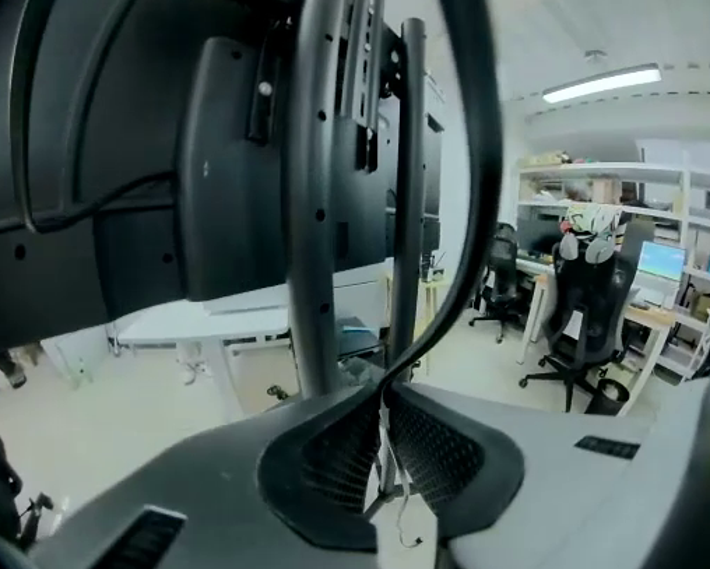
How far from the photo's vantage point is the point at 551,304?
1.075 m

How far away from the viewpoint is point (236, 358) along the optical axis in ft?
5.305

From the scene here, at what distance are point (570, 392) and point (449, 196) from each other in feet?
6.528

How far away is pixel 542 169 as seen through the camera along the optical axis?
5.967ft

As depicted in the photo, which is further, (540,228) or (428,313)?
(540,228)

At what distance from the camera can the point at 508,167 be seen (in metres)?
2.241

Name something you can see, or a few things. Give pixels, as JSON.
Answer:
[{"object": "black cable", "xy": [484, 158]}]

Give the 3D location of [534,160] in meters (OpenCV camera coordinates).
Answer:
(2.271, -1.625, 1.877)

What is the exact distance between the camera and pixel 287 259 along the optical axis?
207mm

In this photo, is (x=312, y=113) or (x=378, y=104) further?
(x=378, y=104)

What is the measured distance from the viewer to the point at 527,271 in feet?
5.956

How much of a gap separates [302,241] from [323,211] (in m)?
0.034

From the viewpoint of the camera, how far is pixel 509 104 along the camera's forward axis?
1.936m

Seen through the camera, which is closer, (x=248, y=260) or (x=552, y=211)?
(x=248, y=260)

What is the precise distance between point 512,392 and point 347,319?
1.297 metres

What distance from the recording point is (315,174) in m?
0.181

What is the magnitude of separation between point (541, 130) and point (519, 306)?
2.895 metres

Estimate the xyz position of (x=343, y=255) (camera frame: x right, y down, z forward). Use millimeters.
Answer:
(-21, -50, 357)
